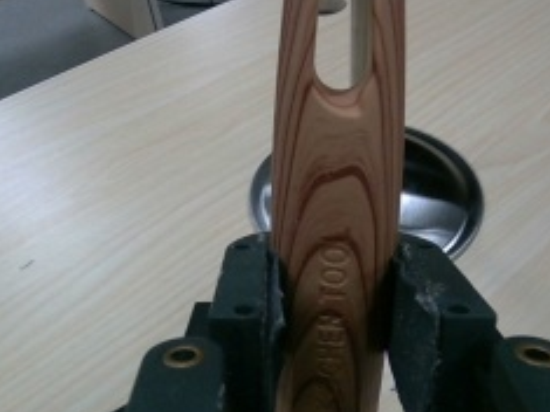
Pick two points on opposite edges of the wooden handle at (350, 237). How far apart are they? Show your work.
Real span ≈ 2.3 cm
Endpoints: (272, 236), (396, 239)
Span in pixels = √((396 - 272)² + (239 - 236)²) = 124 px
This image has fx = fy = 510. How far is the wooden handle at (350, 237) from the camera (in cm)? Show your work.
Distance from the camera = focal length × real span / span in pixels = 510 × 2.3 / 124 = 9.5 cm
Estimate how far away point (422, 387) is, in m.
0.081
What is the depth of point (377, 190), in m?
0.090
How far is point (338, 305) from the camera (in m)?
0.095
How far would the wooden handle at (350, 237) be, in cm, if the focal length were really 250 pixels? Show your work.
Distance from the camera = focal length × real span / span in pixels = 250 × 2.3 / 124 = 4.6 cm
